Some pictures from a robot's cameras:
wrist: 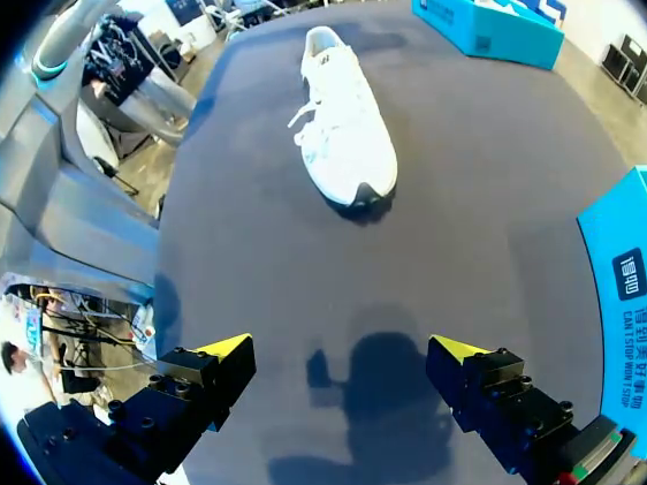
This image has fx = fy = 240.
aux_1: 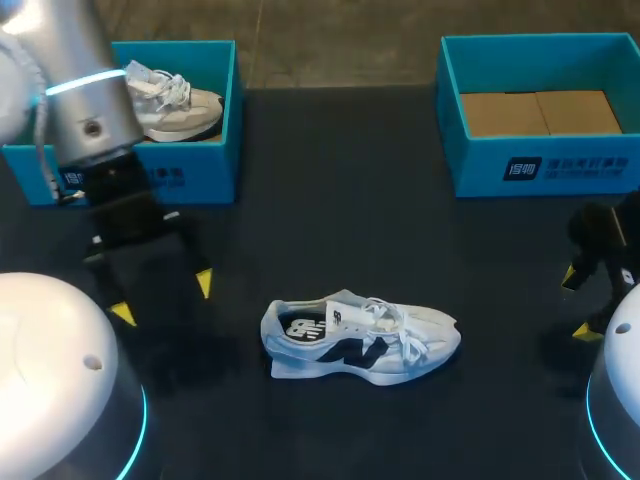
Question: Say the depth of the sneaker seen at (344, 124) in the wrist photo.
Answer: ~0.230 meters.

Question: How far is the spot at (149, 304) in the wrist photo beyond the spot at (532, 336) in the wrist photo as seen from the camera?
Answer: ~0.604 meters.

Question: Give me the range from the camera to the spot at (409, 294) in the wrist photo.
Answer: ~0.231 meters.

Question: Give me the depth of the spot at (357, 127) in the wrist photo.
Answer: ~0.229 meters.

